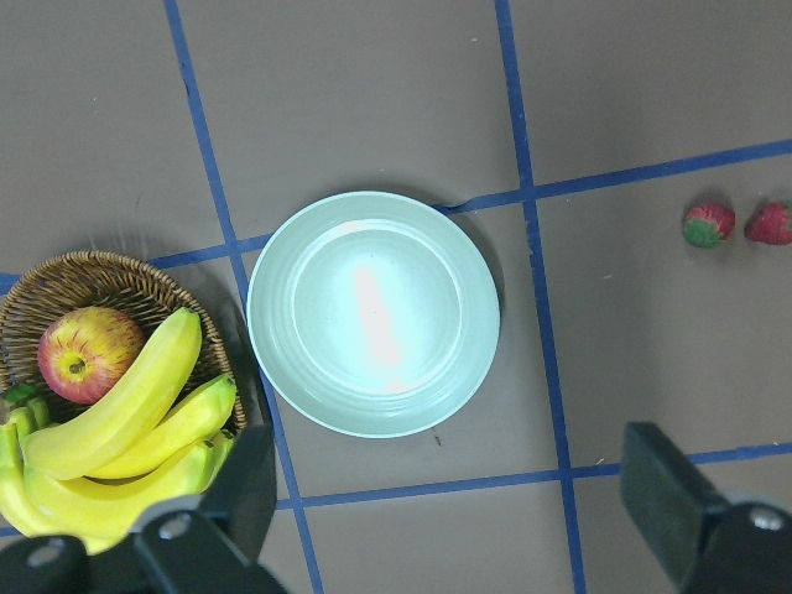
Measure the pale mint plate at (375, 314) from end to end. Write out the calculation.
Real span ~ 19.6 cm
Opposite edges: (249, 294), (498, 335)
Apparent span = sqrt((498 - 249)**2 + (335 - 294)**2) = 252 px
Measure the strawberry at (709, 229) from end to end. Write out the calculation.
Real span ~ 3.1 cm
Opposite edges: (709, 203), (709, 248)
Apparent span = 248 - 203 = 45 px
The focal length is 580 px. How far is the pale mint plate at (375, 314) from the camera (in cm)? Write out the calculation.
Depth = focal length * real span / apparent span = 580 * 19.6 / 252 = 45.1 cm
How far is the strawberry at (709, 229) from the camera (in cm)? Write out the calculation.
Depth = focal length * real span / apparent span = 580 * 3.1 / 45 = 40.0 cm
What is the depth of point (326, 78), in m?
0.428
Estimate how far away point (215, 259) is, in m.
0.471
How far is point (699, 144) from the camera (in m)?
0.413
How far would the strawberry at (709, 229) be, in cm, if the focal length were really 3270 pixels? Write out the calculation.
Depth = focal length * real span / apparent span = 3270 * 3.1 / 45 = 225.3 cm
